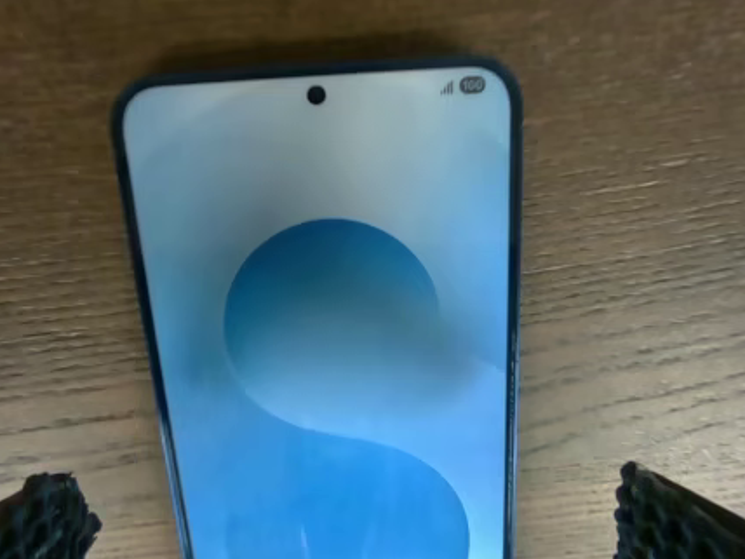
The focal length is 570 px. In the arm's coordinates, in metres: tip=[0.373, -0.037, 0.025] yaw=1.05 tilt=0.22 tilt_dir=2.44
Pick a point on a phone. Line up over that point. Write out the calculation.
Phone: pixel (319, 180)
Going straight down, the gripper lands at: (348, 431)
Offset right in the picture: about -0.006 m
Offset up in the picture: about 0.053 m
Picture right, in the arm's axes = (cos(yaw), sin(yaw)) = (cos(1.05), sin(1.05)) = (0.498, 0.867)
Picture up, in the arm's axes = (-sin(yaw), cos(yaw)) = (-0.867, 0.498)
Move = offset right * picture right + offset up * picture up = -0.006 * (0.498, 0.867) + 0.053 * (-0.867, 0.498) = (-0.049, 0.021) m
Goal = tip + move = (0.373, -0.037) + (-0.049, 0.021) = (0.324, -0.016) m
Distance to move = sqrt((-0.049)^2 + 0.021^2) = 0.053 m
Lined up before moving (within 0.02 m)? 0.053 >= 0.02, so no
